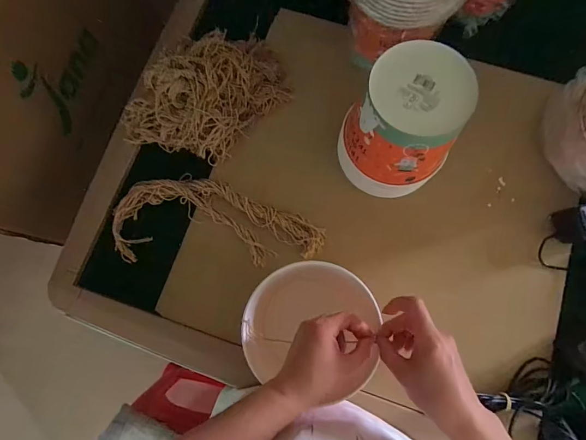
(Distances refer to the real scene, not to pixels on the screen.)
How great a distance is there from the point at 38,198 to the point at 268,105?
51.5cm

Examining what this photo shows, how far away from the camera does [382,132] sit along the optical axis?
43.7cm

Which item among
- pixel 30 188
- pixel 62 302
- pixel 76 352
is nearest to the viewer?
pixel 62 302

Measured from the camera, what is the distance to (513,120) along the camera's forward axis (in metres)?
0.597

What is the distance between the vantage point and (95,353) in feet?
4.139

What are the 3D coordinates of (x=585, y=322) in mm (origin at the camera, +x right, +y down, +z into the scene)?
(427, 150, 516)

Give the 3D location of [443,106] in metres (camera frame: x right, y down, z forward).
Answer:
(0.182, -0.137, 0.426)

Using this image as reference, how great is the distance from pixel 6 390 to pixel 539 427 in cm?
143.7

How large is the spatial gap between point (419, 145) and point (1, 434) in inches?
63.34

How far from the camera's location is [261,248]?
1.871 feet

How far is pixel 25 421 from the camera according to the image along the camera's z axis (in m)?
1.232

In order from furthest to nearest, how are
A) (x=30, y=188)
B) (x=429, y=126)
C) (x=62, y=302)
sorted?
1. (x=30, y=188)
2. (x=62, y=302)
3. (x=429, y=126)

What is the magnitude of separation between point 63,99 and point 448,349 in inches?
30.56

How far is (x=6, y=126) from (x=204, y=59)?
0.381m

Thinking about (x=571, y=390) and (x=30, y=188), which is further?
(x=30, y=188)

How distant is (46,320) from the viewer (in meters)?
1.144

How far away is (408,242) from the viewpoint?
64.0cm

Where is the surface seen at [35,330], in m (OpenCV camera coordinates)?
(-0.820, 0.350, 1.127)

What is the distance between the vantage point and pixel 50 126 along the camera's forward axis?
0.689 m

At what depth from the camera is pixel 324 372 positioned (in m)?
0.357

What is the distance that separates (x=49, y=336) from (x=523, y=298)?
1.317 metres

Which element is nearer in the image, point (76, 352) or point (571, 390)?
point (571, 390)

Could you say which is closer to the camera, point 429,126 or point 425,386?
point 425,386
